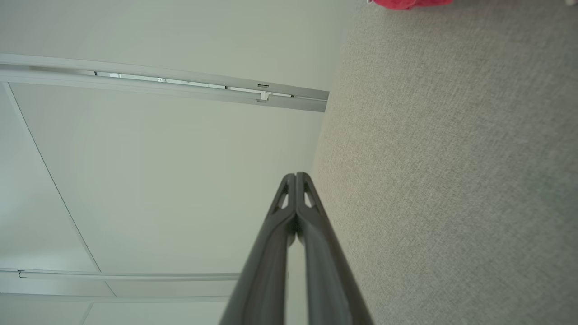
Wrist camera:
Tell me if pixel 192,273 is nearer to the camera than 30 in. No.
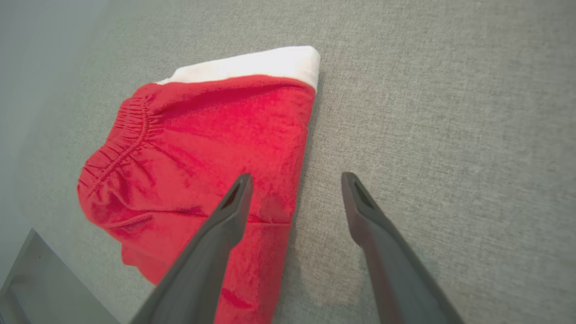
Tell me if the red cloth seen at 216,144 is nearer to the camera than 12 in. Yes.
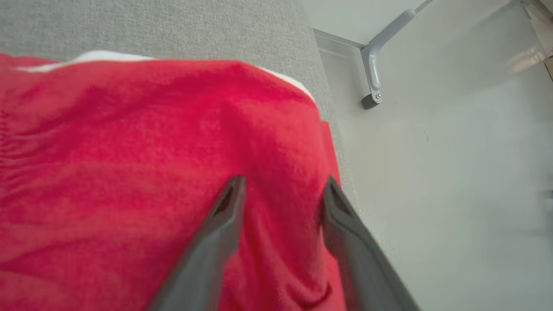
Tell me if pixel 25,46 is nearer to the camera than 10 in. Yes.
